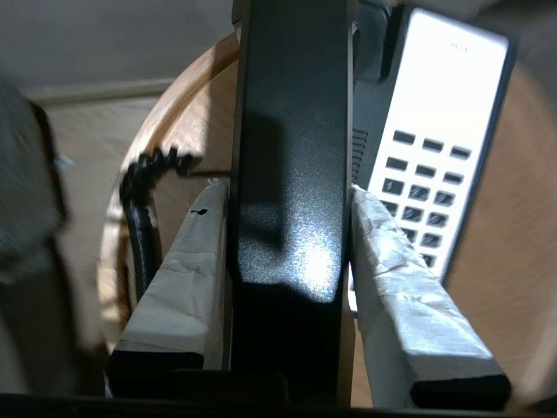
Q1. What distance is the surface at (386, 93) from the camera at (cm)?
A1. About 26.1 cm.

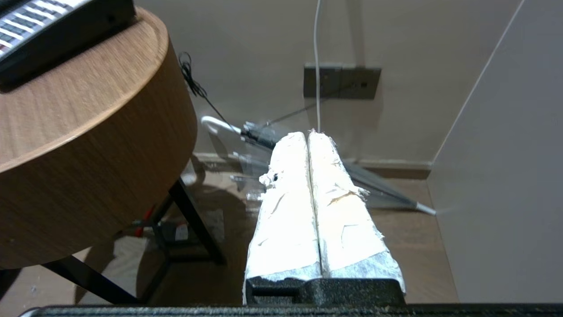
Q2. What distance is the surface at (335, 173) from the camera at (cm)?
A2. About 9.6 cm.

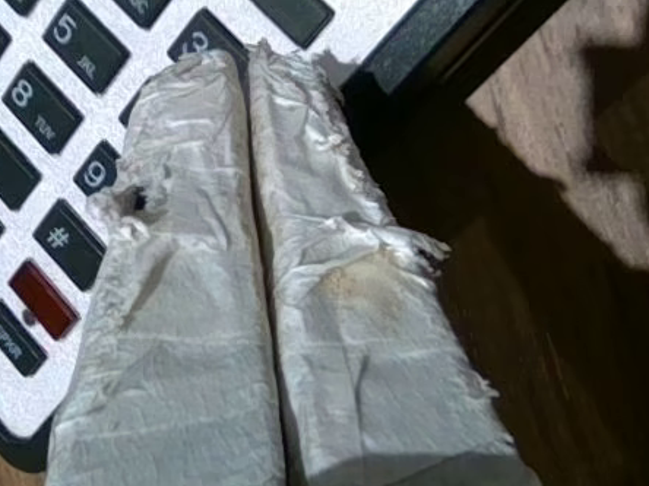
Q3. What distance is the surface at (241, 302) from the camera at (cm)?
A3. About 8.6 cm.

